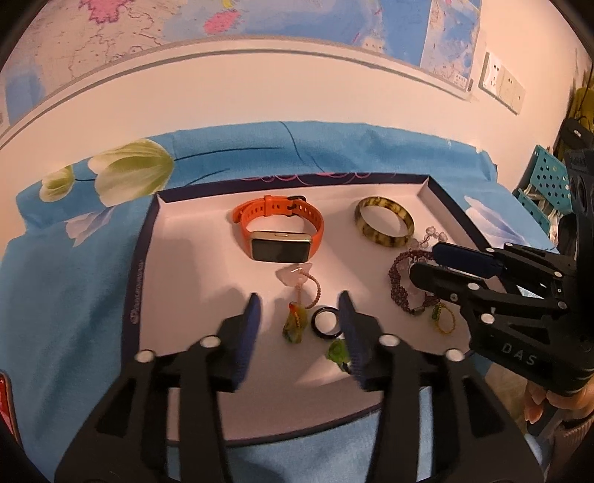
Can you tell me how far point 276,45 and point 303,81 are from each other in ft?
0.195

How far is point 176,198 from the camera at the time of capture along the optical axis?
179mm

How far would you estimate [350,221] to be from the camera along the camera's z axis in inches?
8.17

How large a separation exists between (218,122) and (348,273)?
0.739 ft

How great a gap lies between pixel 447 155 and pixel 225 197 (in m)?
0.394

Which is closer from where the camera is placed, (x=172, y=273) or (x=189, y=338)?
(x=189, y=338)

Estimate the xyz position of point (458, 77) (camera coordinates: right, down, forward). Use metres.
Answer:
(0.281, -0.285, 0.248)

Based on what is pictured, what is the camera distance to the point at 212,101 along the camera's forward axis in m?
0.217

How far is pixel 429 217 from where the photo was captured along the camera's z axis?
230 mm

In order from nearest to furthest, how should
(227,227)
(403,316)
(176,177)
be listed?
1. (403,316)
2. (227,227)
3. (176,177)

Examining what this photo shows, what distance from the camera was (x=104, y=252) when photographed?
15.0 cm

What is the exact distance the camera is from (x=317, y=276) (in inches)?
6.45

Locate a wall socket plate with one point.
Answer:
(501, 81)

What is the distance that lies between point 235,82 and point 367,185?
19.0 centimetres

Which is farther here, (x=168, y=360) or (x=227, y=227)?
(x=227, y=227)

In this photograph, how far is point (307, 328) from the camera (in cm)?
13.7

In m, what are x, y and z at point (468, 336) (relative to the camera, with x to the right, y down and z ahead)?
(0.138, 0.078, 0.135)

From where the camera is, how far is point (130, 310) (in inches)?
4.03
